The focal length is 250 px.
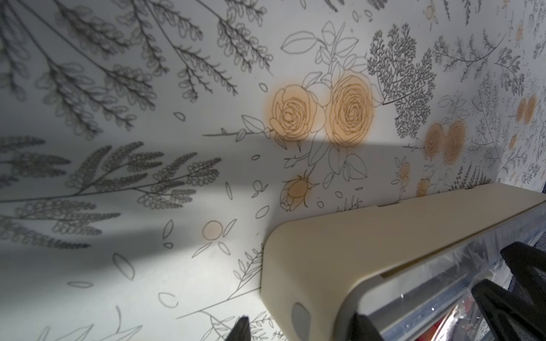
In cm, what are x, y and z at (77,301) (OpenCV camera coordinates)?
(-7.1, 4.6, 9.8)

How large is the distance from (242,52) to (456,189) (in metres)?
0.255

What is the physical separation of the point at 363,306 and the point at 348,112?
0.324ft

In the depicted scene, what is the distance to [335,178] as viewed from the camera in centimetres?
15.2

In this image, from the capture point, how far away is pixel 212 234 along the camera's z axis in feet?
0.390

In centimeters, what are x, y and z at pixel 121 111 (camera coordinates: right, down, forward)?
(-5.1, -1.9, 9.3)

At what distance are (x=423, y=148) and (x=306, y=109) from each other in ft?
0.412

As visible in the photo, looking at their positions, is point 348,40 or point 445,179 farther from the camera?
point 445,179

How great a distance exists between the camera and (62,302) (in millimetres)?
96

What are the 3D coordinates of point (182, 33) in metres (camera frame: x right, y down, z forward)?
(-0.032, -0.046, 0.097)

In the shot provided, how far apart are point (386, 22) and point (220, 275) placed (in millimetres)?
163

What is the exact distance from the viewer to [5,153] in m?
0.082

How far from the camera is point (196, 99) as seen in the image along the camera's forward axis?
104 mm

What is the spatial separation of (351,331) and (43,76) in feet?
0.417

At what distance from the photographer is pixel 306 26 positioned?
12.1 cm

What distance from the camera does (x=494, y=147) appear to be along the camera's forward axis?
278 mm

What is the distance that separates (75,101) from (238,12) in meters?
0.064

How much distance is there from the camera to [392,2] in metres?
0.145

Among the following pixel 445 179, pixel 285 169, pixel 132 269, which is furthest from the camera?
pixel 445 179

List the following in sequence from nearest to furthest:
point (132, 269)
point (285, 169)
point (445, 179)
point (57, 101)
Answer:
point (57, 101)
point (132, 269)
point (285, 169)
point (445, 179)

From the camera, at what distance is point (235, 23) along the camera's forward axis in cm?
10.5

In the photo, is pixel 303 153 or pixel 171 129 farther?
pixel 303 153
